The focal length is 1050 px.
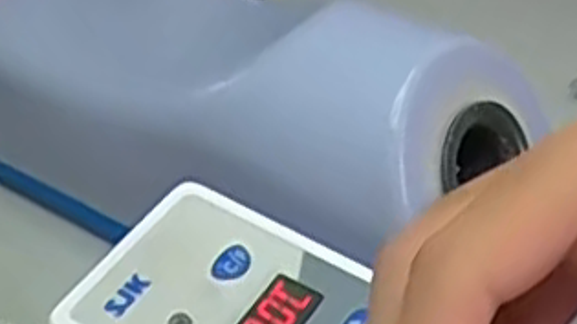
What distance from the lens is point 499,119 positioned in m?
0.30

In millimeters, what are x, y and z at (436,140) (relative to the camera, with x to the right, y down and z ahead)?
(41, -6, 288)

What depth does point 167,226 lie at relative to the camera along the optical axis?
28.2 cm

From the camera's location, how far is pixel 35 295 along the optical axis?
1.194 feet

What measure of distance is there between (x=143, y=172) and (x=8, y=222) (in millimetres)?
79

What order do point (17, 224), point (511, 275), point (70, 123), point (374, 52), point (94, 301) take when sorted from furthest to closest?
point (17, 224) → point (70, 123) → point (374, 52) → point (94, 301) → point (511, 275)

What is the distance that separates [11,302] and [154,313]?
12.1 cm

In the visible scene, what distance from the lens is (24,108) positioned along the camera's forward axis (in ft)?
1.19

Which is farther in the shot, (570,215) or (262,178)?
(262,178)

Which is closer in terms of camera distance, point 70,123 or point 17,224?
point 70,123

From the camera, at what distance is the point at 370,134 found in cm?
28.4

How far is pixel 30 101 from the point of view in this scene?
35.8cm

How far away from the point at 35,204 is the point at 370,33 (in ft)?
0.51

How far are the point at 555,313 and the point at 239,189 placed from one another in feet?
0.35

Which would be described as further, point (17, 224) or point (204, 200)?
point (17, 224)

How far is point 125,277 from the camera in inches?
10.58

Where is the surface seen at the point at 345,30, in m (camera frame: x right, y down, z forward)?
(0.016, -0.038, 0.303)

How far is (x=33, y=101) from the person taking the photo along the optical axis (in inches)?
14.10

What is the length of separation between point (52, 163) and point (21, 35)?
4.5 centimetres

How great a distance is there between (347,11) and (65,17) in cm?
11.0

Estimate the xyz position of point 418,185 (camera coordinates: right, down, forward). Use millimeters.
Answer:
(35, 6, 281)

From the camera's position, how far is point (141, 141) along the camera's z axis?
0.33 meters

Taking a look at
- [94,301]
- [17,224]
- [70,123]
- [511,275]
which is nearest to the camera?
[511,275]
